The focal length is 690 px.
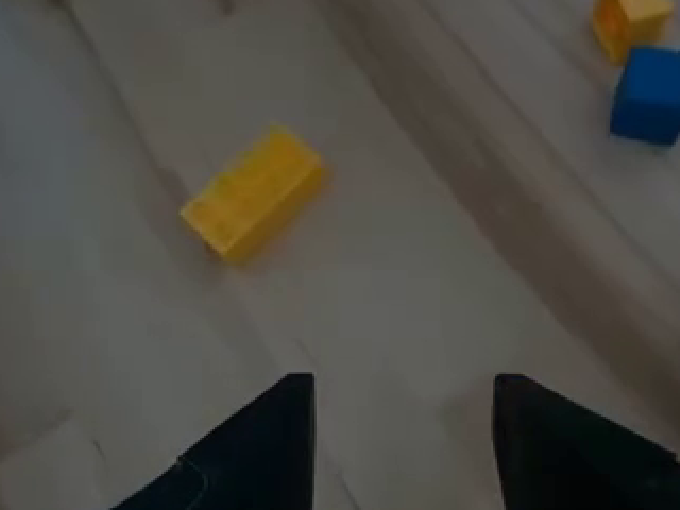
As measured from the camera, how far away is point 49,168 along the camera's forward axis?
364 millimetres

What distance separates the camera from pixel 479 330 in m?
0.298

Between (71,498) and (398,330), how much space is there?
159 mm

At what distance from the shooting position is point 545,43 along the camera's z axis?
0.350 m

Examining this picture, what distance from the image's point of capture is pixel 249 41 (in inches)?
14.89

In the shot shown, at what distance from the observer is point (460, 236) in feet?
1.036

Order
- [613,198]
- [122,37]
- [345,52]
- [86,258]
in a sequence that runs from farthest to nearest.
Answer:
[122,37] → [345,52] → [86,258] → [613,198]

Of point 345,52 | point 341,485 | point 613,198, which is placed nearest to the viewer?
point 341,485

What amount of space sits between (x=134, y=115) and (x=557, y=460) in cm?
33.5

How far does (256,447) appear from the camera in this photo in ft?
0.255

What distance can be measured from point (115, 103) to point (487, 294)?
0.729 ft

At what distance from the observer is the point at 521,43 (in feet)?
1.156

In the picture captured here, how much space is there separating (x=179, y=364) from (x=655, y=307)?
0.209 m

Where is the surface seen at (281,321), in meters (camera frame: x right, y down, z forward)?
(-0.026, 0.031, 0.312)

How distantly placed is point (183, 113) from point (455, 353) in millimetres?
189

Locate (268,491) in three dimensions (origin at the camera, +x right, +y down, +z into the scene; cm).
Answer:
(-0.7, 2.5, 7.0)

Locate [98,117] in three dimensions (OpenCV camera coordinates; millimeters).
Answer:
(-129, -73, 373)

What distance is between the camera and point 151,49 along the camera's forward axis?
1.267 ft

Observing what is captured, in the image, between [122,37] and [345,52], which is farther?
[122,37]

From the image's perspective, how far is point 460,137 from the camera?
1.104ft

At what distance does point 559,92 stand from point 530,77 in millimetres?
17

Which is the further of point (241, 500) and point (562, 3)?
point (562, 3)

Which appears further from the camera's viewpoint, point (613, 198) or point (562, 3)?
point (562, 3)
